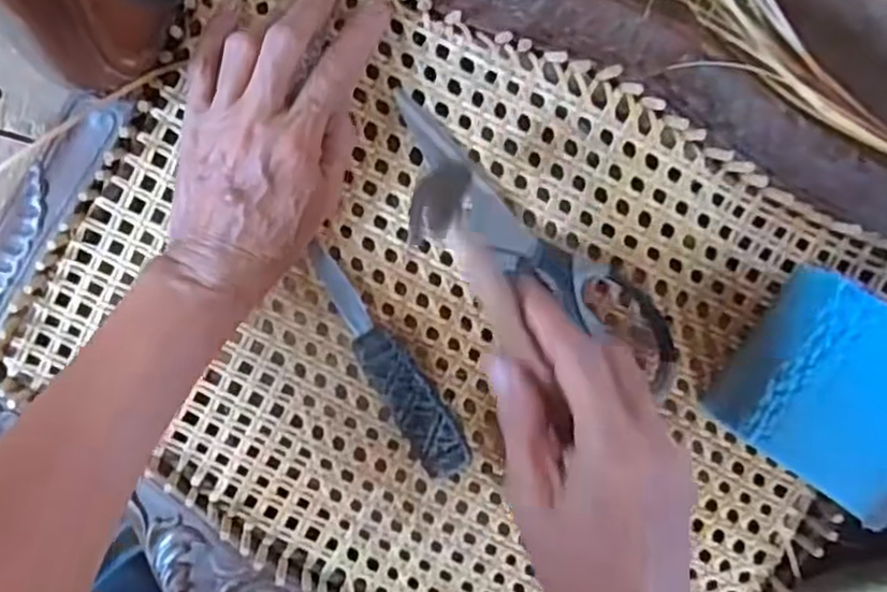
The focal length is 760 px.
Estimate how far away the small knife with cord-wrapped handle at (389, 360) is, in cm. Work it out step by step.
Endpoints: (313, 242), (458, 474)
True span: about 14.9 cm
Apparent span = sqrt((458 - 313)^2 + (474 - 242)^2) = 274 px
Distance = focal length * true span / apparent span = 760 * 14.9 / 274 = 41.3 cm
